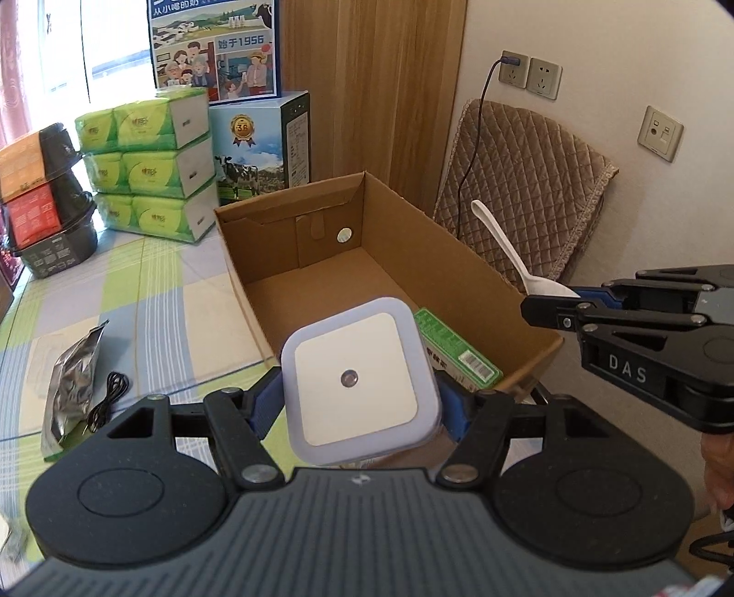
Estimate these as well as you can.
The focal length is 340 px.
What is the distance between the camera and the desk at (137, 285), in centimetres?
About 45 cm

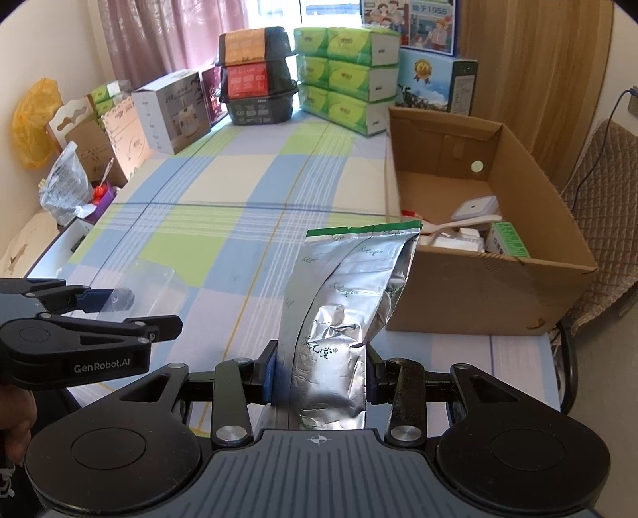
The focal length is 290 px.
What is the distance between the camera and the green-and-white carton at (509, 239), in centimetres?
About 32 cm

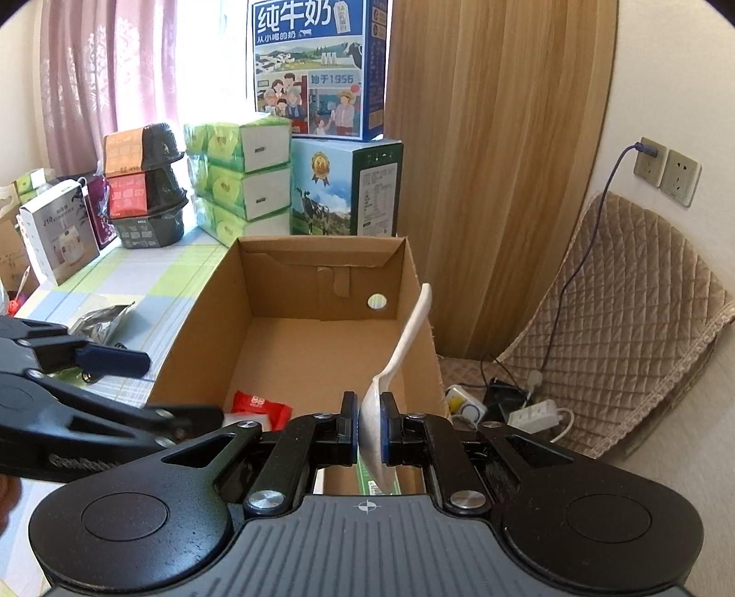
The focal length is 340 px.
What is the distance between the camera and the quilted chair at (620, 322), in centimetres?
About 51 cm

